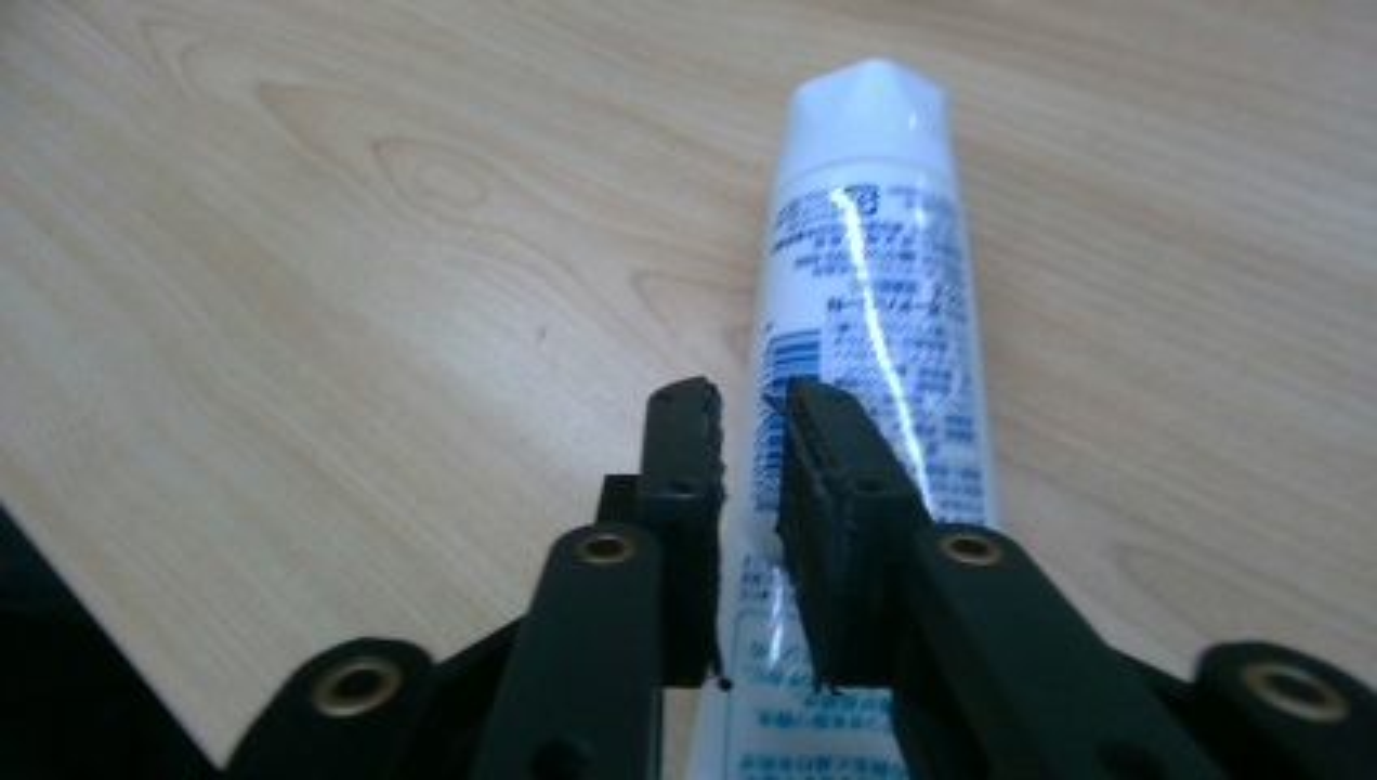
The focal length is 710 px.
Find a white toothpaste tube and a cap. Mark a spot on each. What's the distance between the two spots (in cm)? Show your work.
White toothpaste tube: pixel (868, 297), depth ≈ 12.3 cm
Cap: pixel (868, 112), depth ≈ 14.0 cm
Offset in the image plane ≈ 3.9 cm
Depth offset = 14.0 - 12.3 = 1.7 cm
Total distance = √(offset in the image plane² + depth offset²) = √(3.9² + 1.7²) = 4.3 cm
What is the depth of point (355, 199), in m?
0.200
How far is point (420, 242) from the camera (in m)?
0.190
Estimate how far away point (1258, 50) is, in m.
0.178
